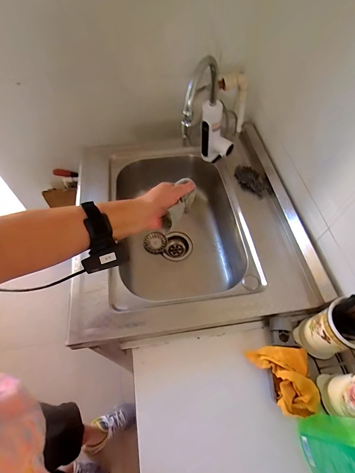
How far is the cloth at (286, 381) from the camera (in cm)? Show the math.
Opposite edges: (273, 345), (296, 417)
True size ≈ 14.7 cm
Size in pixels = √((296 − 273)² + (417 − 345)²) = 76 px
Focal length ≈ 260 px
Distance from the camera = focal length × true size / size in pixels = 260 × 14.7 / 76 = 50.3 cm
